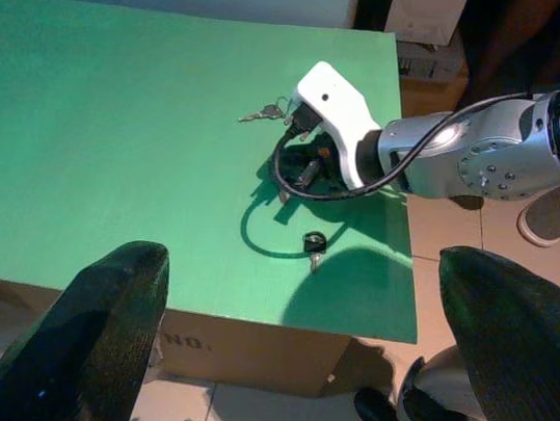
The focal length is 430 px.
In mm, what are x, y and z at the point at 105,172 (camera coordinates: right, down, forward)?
(-177, -38, 422)

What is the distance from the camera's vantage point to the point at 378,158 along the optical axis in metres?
0.340

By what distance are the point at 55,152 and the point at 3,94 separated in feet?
0.419

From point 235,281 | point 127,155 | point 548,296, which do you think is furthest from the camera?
point 127,155

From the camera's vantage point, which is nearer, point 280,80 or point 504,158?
point 504,158

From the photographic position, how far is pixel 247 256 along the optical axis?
1.235 ft

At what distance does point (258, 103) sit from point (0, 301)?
72.9 cm

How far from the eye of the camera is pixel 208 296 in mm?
349

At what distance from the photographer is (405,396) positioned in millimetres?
549

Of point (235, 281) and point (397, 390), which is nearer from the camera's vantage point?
point (235, 281)

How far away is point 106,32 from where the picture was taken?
1.886 ft

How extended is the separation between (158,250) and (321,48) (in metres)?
0.550

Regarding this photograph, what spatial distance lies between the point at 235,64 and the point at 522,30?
30.10 inches

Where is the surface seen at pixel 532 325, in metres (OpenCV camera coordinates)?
(0.042, 0.019, 0.069)

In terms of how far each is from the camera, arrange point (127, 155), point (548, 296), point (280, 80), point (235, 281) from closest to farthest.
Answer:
point (548, 296)
point (235, 281)
point (127, 155)
point (280, 80)

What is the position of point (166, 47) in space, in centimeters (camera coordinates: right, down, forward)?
(-15.1, -21.7, 56.3)

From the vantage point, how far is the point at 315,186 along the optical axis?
403mm

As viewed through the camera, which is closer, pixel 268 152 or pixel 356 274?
pixel 356 274

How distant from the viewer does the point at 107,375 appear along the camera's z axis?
0.065m

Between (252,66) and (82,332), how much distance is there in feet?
1.746

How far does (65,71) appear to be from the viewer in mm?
519

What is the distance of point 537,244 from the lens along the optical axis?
1029 millimetres

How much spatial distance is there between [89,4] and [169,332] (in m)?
0.493
